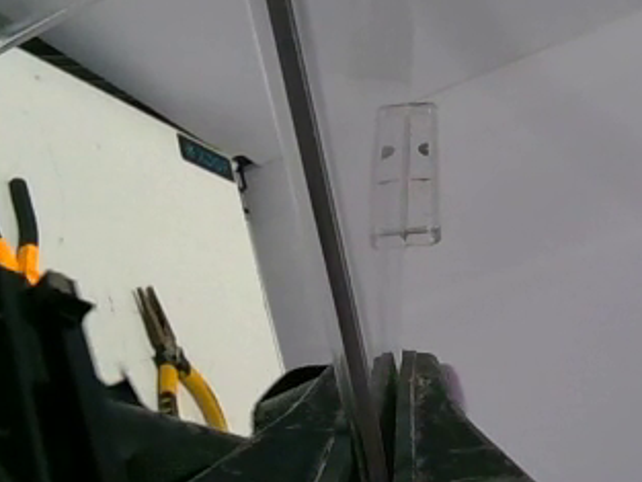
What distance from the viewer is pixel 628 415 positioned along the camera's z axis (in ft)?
2.72

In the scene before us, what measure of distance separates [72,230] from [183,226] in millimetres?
174

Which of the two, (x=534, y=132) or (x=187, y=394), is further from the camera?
(x=534, y=132)

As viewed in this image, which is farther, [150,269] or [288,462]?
[150,269]

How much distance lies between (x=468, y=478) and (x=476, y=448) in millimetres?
10

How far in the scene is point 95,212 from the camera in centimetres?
75.3

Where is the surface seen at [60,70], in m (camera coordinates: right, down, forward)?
(-0.238, -0.157, 0.785)

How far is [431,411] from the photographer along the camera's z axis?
0.11 meters

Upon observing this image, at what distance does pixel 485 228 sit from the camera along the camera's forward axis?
94.4 cm

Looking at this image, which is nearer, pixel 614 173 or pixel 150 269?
pixel 150 269

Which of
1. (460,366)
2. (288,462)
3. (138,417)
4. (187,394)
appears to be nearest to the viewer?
(288,462)

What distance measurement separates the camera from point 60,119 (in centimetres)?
76.0

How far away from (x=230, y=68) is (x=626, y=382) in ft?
1.78

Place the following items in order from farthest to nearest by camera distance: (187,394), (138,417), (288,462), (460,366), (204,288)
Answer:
(460,366) → (204,288) → (187,394) → (138,417) → (288,462)

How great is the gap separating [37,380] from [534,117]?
31.45 inches

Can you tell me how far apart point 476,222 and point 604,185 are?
0.15 m

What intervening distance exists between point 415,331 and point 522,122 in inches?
10.99

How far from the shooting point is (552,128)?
92.5cm

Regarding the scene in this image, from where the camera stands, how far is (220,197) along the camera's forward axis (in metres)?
0.97

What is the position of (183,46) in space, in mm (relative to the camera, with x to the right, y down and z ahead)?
(-134, -193, 834)

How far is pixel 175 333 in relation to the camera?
0.80m

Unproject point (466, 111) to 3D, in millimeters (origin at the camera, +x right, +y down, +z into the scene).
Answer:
(179, -157, 977)

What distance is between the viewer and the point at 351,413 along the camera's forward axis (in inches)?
4.24
